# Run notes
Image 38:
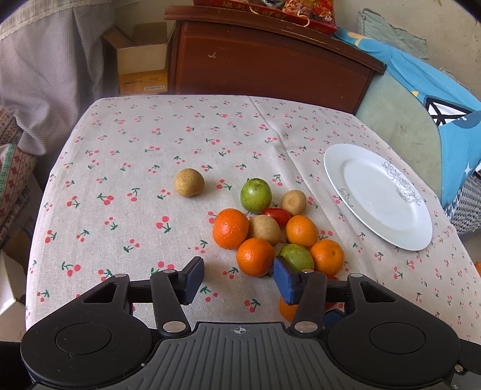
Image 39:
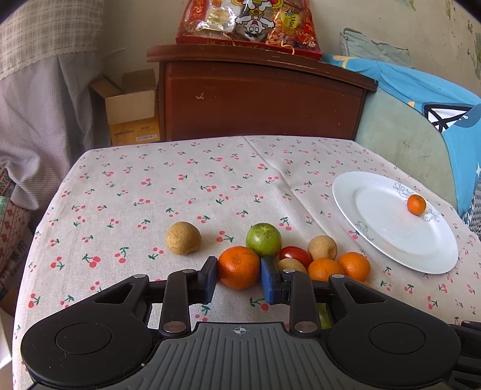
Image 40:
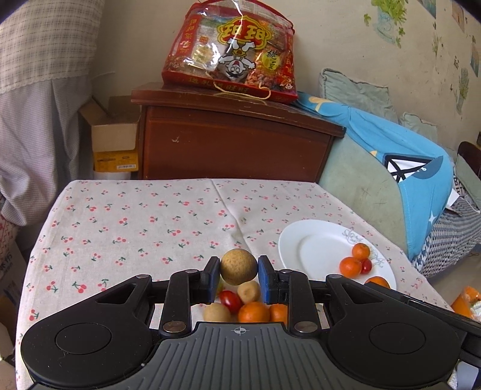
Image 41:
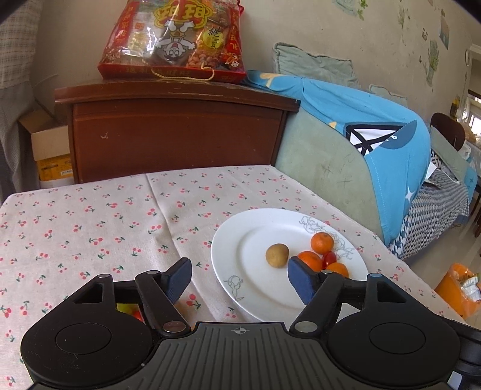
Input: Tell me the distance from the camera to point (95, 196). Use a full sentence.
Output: Point (95, 196) is at a depth of 297mm.
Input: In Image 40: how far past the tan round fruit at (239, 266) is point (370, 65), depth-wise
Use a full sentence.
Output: The distance from the camera to point (370, 65) exceeds that to the tan round fruit at (239, 266) by 640mm.
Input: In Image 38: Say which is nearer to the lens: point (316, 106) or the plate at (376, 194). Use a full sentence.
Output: Between point (316, 106) and the plate at (376, 194), the one more in the foreground is the plate at (376, 194).
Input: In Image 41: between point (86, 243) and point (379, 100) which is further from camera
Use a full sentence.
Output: Out of point (86, 243) and point (379, 100), the one further from the camera is point (379, 100).
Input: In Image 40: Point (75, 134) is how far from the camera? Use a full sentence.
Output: The distance between the lens and point (75, 134) is 405mm.
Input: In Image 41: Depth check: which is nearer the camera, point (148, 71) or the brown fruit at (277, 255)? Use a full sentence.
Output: When point (148, 71) and the brown fruit at (277, 255) are compared by distance to the camera, the closer is the brown fruit at (277, 255).
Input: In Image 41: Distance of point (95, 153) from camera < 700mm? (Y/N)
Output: Y
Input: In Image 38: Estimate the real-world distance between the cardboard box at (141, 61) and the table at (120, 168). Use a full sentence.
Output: The segment joining the cardboard box at (141, 61) and the table at (120, 168) has a length of 364mm.
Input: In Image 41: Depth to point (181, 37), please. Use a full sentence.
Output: The z-distance from the camera to point (181, 37) is 422mm.
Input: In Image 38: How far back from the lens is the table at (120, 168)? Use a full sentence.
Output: The distance from the camera to the table at (120, 168) comes out to 215mm.
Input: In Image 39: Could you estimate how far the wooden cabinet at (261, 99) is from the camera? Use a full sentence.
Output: Relative to the camera, the wooden cabinet at (261, 99) sits at a depth of 384mm.
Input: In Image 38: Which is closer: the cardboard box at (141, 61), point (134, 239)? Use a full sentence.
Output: Of the cardboard box at (141, 61) and point (134, 239), nearest the camera position is point (134, 239).
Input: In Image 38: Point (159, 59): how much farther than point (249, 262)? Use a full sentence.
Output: The range offset of point (159, 59) beyond point (249, 262) is 252mm.
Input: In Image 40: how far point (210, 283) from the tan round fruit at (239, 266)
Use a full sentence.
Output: The segment joining point (210, 283) and the tan round fruit at (239, 266) has a length of 36mm.
